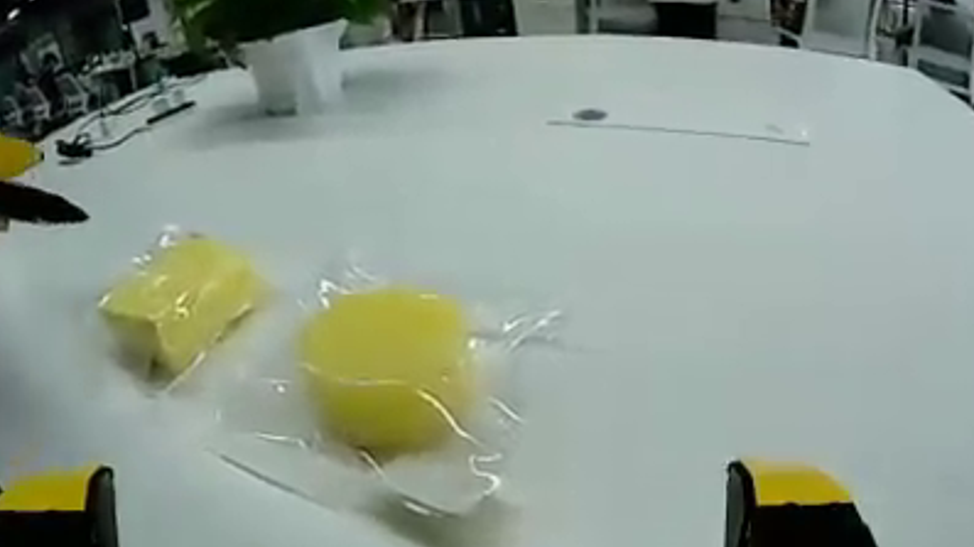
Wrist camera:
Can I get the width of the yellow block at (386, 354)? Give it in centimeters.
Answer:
7.3 cm
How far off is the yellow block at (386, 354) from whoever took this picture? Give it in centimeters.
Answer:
21.5 cm
